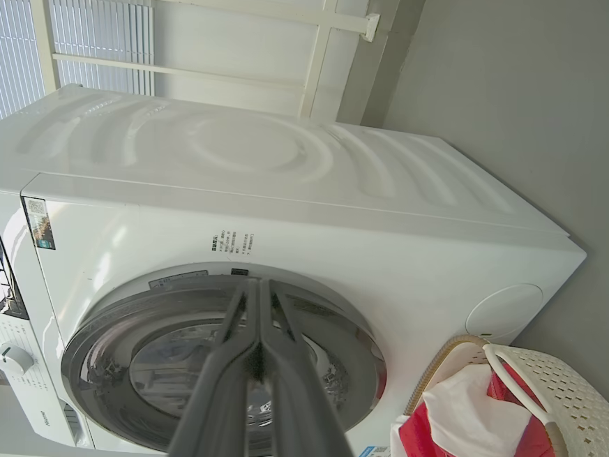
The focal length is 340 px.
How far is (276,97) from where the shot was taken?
1.182 metres

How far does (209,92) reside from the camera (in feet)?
3.715

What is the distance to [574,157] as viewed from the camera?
53.2 centimetres

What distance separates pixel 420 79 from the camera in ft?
3.118

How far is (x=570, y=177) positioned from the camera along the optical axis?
1.759 ft

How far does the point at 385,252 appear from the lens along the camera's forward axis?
0.422 metres

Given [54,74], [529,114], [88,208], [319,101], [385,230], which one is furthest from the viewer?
[319,101]

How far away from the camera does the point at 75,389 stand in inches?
16.82

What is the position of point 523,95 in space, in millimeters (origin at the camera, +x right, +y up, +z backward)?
(362, 222, -630)

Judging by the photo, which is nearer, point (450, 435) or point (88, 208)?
point (88, 208)

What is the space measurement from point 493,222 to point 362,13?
91.4cm

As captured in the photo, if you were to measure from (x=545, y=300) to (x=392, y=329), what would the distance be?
0.206 metres

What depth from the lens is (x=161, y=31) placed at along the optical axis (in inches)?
39.95

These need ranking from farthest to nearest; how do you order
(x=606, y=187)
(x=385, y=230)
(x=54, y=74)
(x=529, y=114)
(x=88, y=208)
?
1. (x=54, y=74)
2. (x=529, y=114)
3. (x=606, y=187)
4. (x=385, y=230)
5. (x=88, y=208)

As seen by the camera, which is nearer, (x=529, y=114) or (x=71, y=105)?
(x=71, y=105)

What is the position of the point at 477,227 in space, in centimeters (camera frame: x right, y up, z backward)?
(20.9, 0.0, -45.8)

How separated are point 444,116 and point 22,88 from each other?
1.264 meters

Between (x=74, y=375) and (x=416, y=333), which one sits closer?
(x=74, y=375)

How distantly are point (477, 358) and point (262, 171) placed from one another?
397 mm

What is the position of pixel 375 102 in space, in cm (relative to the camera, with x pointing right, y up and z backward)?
(20.9, 37.9, -108.4)

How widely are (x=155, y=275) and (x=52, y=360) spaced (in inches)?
10.16

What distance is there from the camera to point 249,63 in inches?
43.68

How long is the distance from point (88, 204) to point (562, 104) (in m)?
0.663
